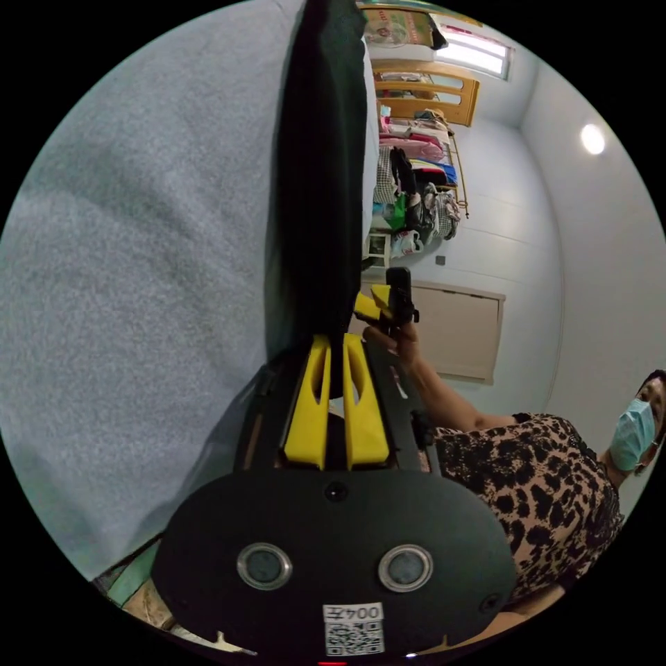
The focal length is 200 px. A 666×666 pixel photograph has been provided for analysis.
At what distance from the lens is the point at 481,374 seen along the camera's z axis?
2.029 meters

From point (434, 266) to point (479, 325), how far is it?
89.3cm

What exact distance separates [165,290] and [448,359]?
8.295 ft

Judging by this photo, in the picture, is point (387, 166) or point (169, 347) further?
point (387, 166)

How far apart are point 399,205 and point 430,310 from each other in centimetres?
122.4

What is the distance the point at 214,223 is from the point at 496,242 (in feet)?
9.807

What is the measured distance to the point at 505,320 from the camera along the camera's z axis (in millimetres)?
1903

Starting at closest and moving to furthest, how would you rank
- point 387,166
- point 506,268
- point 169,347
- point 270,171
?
point 169,347 → point 270,171 → point 387,166 → point 506,268

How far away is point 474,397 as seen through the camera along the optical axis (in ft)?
6.798

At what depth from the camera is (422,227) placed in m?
1.691

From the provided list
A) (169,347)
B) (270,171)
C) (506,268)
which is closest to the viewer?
(169,347)

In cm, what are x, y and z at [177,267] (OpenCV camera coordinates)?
(-6.9, -3.1, 6.5)

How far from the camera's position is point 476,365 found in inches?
80.41

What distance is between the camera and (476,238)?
6.248ft

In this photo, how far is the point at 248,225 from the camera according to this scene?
0.101m

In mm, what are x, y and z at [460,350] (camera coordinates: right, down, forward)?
(1508, 135, 2088)

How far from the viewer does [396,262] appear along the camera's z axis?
2.245 meters

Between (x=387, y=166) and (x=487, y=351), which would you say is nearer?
(x=387, y=166)

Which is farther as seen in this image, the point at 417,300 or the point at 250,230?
the point at 417,300

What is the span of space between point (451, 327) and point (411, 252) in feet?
3.248

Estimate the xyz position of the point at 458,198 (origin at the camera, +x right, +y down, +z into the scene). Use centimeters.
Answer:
(157.2, -180.6, 182.0)

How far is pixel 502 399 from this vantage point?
196.9cm
